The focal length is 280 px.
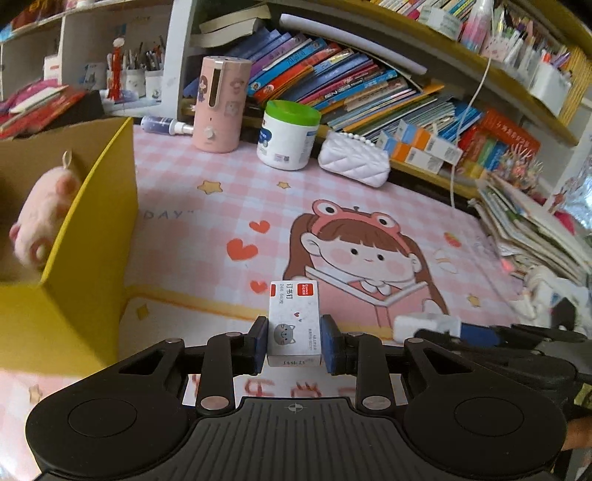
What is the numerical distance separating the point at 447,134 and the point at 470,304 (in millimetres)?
409

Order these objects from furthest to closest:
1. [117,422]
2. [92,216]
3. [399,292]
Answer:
[399,292] > [92,216] > [117,422]

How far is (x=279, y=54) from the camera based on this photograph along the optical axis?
0.441 metres

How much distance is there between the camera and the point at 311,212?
1.210 feet

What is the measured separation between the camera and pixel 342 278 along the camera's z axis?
29.6 cm

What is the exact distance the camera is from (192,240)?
280mm

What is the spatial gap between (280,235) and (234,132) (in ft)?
0.745

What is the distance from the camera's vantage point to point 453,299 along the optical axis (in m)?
0.318

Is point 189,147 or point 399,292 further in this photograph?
point 189,147

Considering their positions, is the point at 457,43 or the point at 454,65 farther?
the point at 454,65

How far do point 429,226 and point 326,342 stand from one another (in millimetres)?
395

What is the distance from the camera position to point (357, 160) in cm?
43.1

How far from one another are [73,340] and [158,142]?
16.28 inches

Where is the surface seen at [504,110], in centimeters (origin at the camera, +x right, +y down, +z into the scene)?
(60.7, -42.4, 55.4)

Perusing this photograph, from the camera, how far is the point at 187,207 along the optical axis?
0.316 meters

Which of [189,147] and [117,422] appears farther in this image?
[189,147]

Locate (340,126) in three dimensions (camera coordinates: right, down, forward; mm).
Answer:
(92, -273, 536)

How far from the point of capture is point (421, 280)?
1.077 ft

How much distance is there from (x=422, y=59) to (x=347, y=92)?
7.82 inches

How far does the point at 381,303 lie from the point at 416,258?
0.116m

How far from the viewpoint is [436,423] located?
48 mm

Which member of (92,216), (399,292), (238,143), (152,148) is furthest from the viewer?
(238,143)

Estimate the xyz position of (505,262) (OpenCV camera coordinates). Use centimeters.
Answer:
(39.5, 1.4, 41.6)
